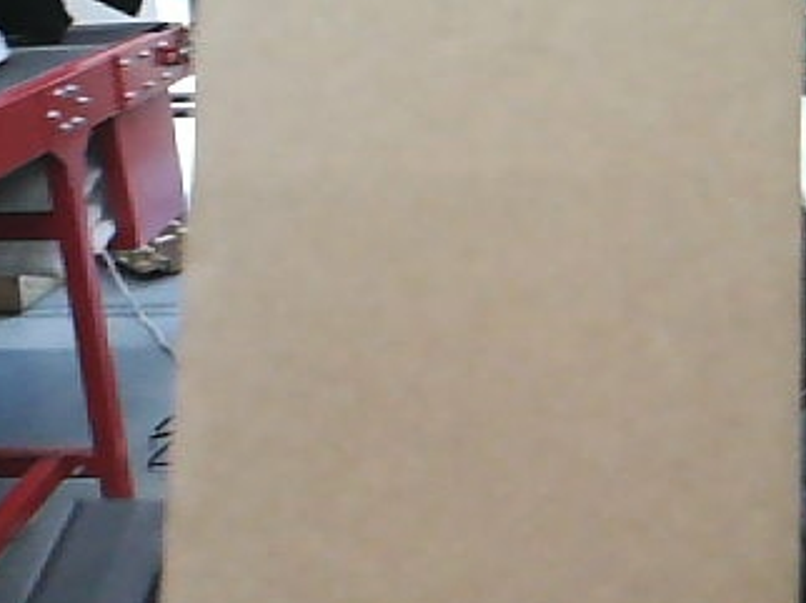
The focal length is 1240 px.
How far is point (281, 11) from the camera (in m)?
0.09
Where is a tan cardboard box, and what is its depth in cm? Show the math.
Location: (494, 306)
Endpoints: (186, 275), (799, 279)
Size in the image = √((799 - 186)² + (279 - 275)²) = 613 px
Physical size ≈ 4.4 cm
Distance = focal length × physical size / size in the image = 1240 × 4.4 / 613 = 8.9 cm
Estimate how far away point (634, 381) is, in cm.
8.7
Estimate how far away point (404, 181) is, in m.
0.09
